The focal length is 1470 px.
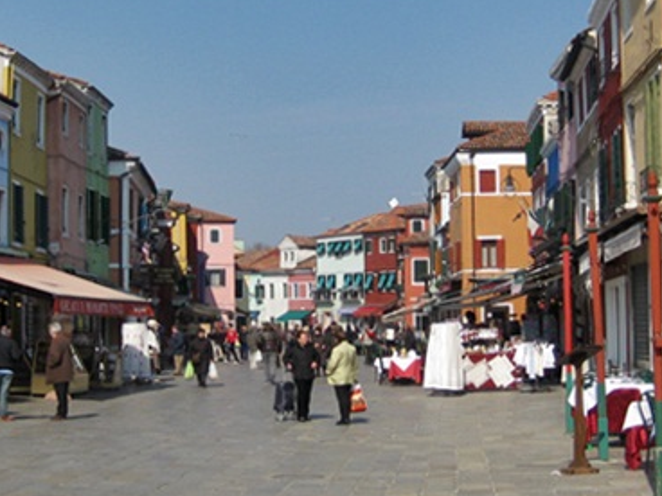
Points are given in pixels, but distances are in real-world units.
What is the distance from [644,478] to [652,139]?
1361 cm

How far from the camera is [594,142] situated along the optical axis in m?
37.0

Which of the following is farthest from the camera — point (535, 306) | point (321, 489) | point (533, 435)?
point (535, 306)

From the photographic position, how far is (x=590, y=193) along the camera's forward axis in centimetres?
3884

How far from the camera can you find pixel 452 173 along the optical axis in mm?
75062

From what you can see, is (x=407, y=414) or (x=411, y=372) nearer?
(x=407, y=414)

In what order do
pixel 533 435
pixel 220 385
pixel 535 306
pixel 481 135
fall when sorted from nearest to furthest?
pixel 533 435
pixel 220 385
pixel 535 306
pixel 481 135

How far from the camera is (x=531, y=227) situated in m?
65.4

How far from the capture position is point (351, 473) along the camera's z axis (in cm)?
1606

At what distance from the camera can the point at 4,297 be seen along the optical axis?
36.4m

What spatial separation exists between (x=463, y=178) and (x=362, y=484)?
56.1 m

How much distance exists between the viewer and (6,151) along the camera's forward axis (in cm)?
3874

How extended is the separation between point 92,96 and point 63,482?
35422 mm

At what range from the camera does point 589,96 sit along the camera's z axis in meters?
38.4

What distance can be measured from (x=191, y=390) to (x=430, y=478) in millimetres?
22429

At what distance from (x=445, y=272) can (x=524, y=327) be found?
2804 cm

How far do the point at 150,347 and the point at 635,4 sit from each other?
1836 centimetres

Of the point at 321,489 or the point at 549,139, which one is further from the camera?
the point at 549,139

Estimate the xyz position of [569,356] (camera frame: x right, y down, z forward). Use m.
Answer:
(2.38, 1.09, 14.72)

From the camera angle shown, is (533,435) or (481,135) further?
(481,135)

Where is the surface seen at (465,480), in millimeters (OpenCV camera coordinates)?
(1367, 2375, 15059)

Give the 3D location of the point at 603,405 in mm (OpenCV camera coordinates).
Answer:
(3003, 1732, 16255)

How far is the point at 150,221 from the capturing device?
6440cm
